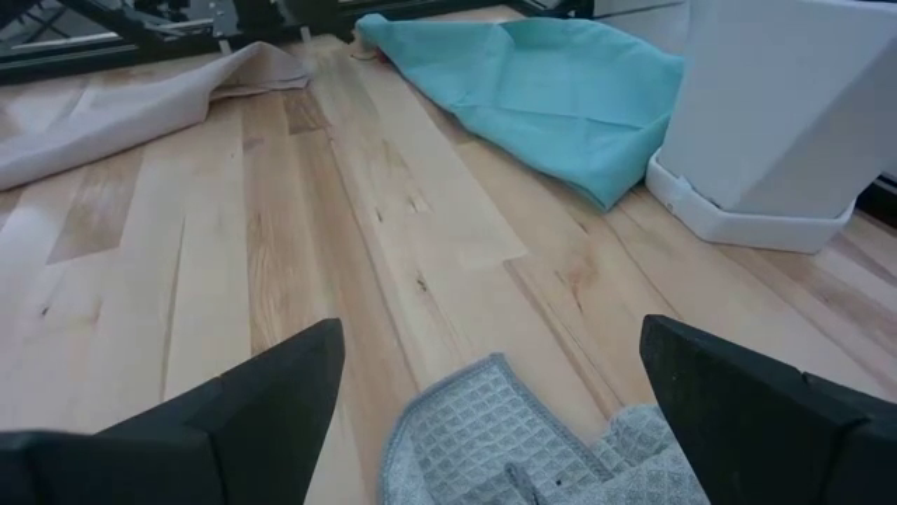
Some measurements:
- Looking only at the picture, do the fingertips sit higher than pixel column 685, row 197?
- No.
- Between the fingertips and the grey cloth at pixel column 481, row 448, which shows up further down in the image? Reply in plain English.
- In the image, the grey cloth at pixel column 481, row 448 appears further down.
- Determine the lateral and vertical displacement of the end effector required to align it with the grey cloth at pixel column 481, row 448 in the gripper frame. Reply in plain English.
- The in-plane displacement from the gripper axis to the grey cloth at pixel column 481, row 448 amounts to 3 mm right and 87 mm down.
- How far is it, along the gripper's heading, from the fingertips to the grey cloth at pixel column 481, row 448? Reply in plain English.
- Depth-wise, along the approach, the grey cloth at pixel column 481, row 448 lies in front of the fingers by 54 mm.
